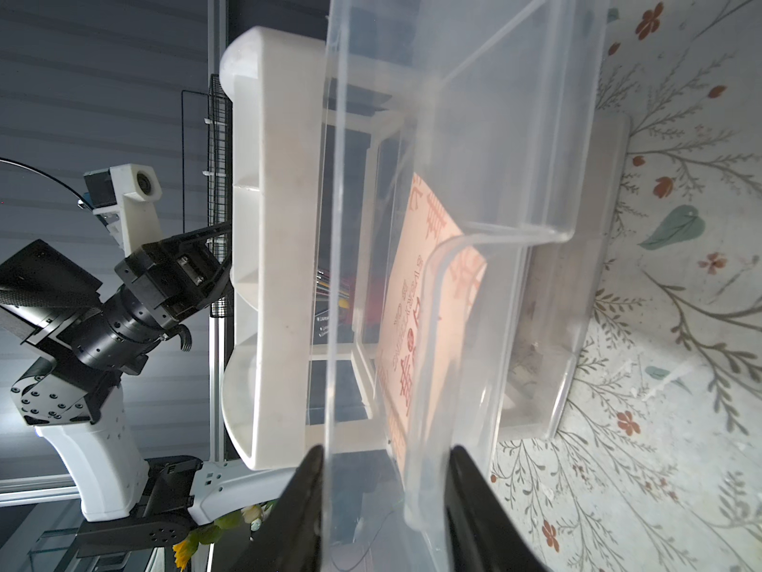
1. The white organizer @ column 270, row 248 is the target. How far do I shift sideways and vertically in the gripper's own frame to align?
left 57 mm and up 35 mm
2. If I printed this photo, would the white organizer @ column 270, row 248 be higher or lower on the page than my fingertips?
higher
